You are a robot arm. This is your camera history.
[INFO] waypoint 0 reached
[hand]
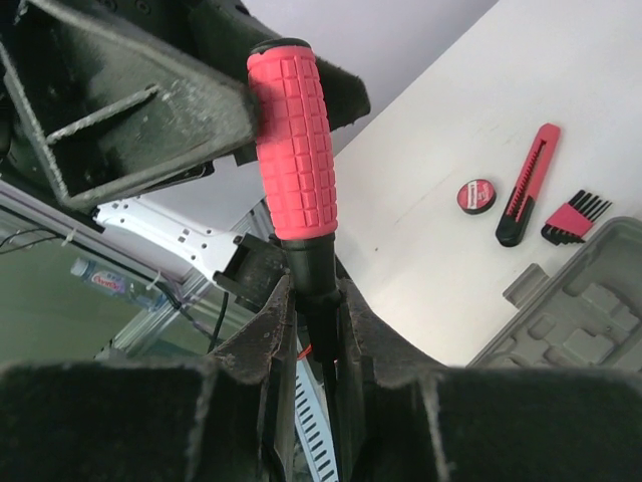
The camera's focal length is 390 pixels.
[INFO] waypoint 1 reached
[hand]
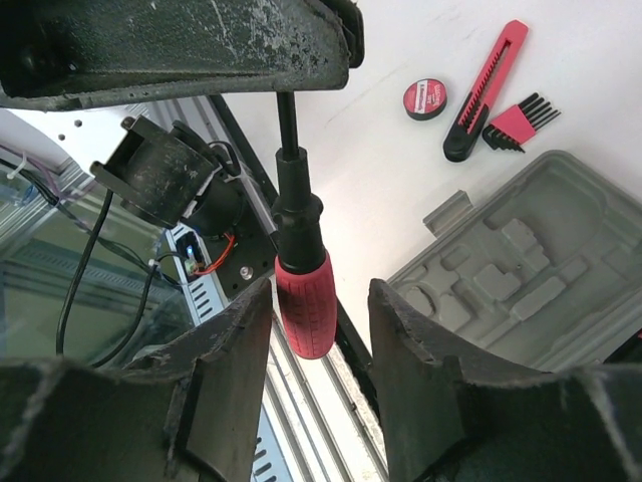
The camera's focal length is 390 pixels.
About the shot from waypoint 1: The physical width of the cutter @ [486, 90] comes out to 0.024 m.
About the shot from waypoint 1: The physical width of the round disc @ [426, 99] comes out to 0.043 m.
